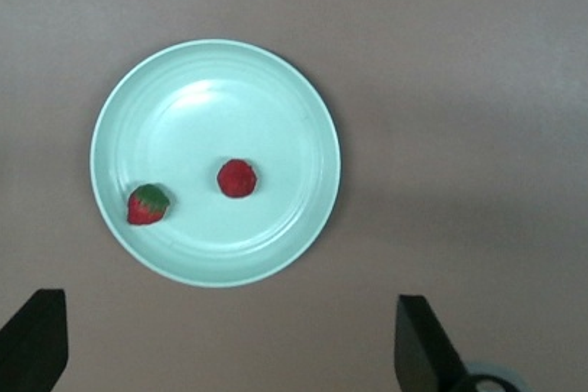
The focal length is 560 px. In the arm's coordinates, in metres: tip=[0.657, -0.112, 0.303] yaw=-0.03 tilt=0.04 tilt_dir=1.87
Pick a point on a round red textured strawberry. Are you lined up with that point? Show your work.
Round red textured strawberry: pixel (236, 177)
Spot straight below the gripper: (260, 172)
Error right in the picture ≈ -0.019 m
Error up in the picture ≈ -0.002 m
Picture right, in the arm's axes = (cos(yaw), sin(yaw)) = (cos(-0.03), sin(-0.03)) = (1.000, -0.030)
Picture up, in the arm's axes = (-sin(yaw), cos(yaw)) = (0.030, 1.000)
Move = error right × picture right + error up × picture up = -0.019 × (1.000, -0.030) + (-0.002) × (0.030, 1.000) = (-0.019, -0.001) m
Target = tip + move = (0.657, -0.112) + (-0.019, -0.001) = (0.638, -0.113) m
Length of the move = √((-0.019)² + (-0.001)²) = 0.019 m
Lined up (within 0.02 m)? 0.019 < 0.02, so yes
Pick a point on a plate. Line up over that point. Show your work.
Plate: pixel (207, 101)
Spot straight below the gripper: (260, 172)
Error right in the picture ≈ -0.043 m
Error up in the picture ≈ 0.059 m
Picture right, in the arm's axes = (cos(yaw), sin(yaw)) = (cos(-0.03), sin(-0.03)) = (1.000, -0.030)
Picture up, in the arm's axes = (-sin(yaw), cos(yaw)) = (0.030, 1.000)
Move = error right × picture right + error up × picture up = -0.043 × (1.000, -0.030) + 0.059 × (0.030, 1.000) = (-0.041, 0.060) m
Target = tip + move = (0.657, -0.112) + (-0.041, 0.060) = (0.616, -0.052) m
Length of the move = √((-0.041)² + 0.060²) = 0.073 m
Already lined up (within 0.02 m)? 0.073 ≥ 0.02, so no
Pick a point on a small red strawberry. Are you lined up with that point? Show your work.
Small red strawberry: pixel (149, 203)
Spot straight below the gripper: (260, 172)
Error right in the picture ≈ -0.088 m
Error up in the picture ≈ -0.021 m
Picture right, in the arm's axes = (cos(yaw), sin(yaw)) = (cos(-0.03), sin(-0.03)) = (1.000, -0.030)
Picture up, in the arm's axes = (-sin(yaw), cos(yaw)) = (0.030, 1.000)
Move = error right × picture right + error up × picture up = -0.088 × (1.000, -0.030) + (-0.021) × (0.030, 1.000) = (-0.089, -0.018) m
Target = tip + move = (0.657, -0.112) + (-0.089, -0.018) = (0.568, -0.130) m
Length of the move = √((-0.089)² + (-0.018)²) = 0.091 m
Lined up (within 0.02 m)? 0.091 ≥ 0.02, so no
